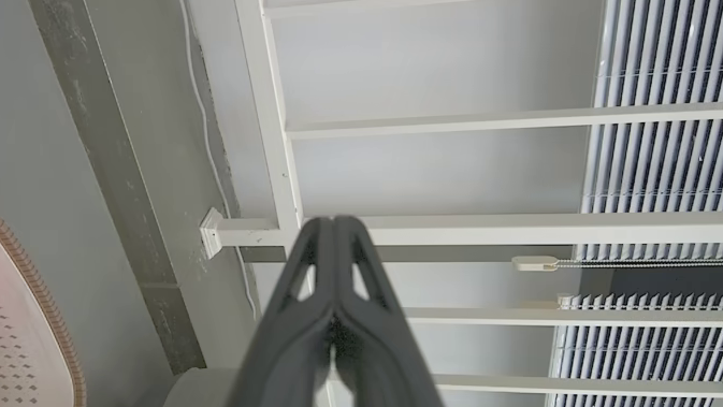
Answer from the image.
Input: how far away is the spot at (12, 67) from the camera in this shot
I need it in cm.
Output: The camera is 57.4 cm from the spot at (12, 67).
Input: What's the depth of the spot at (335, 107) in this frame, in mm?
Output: The camera is 1060 mm from the spot at (335, 107).
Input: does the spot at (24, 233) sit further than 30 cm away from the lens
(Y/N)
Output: Y
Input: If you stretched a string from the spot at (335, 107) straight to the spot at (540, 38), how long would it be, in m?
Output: Around 0.395 m, point to point.
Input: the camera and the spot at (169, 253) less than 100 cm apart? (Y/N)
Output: Y
